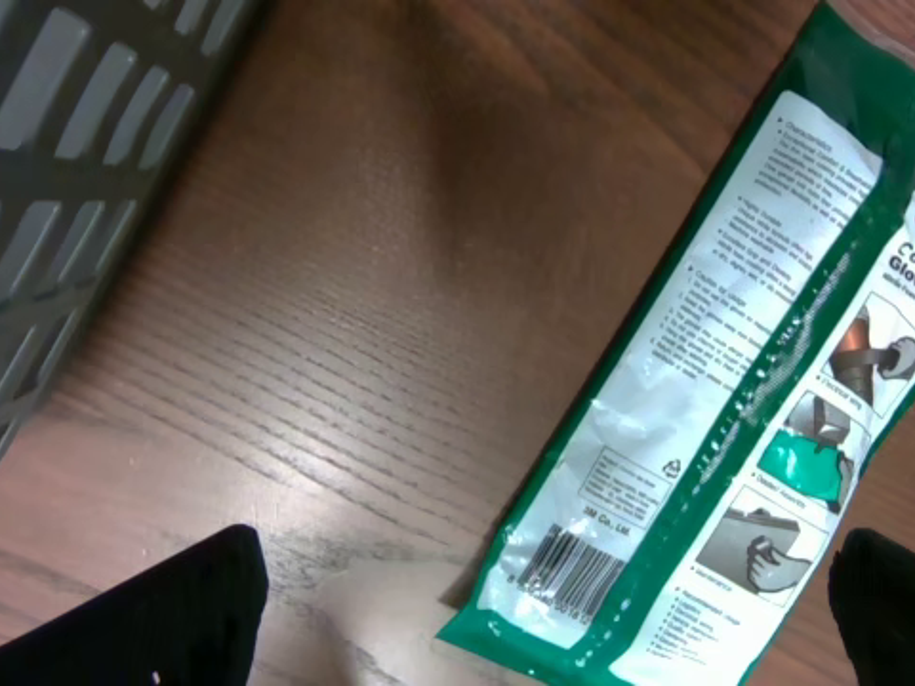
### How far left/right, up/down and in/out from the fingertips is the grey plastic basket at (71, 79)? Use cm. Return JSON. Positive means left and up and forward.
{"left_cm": 8.7, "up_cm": 6.6, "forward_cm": 5.2}

